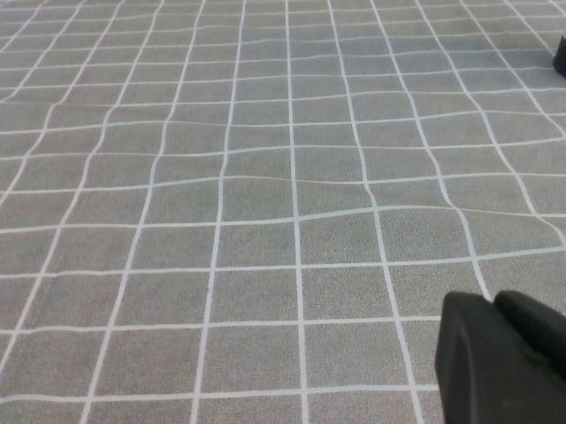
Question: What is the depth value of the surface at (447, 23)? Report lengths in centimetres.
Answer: 54.1 centimetres

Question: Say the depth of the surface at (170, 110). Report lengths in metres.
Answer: 0.441 metres

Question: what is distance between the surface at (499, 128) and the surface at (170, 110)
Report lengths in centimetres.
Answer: 25.5 centimetres

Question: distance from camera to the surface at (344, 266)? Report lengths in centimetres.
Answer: 29.9 centimetres

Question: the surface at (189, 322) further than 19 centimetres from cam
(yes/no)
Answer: yes

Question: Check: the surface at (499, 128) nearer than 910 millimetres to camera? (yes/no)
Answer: yes

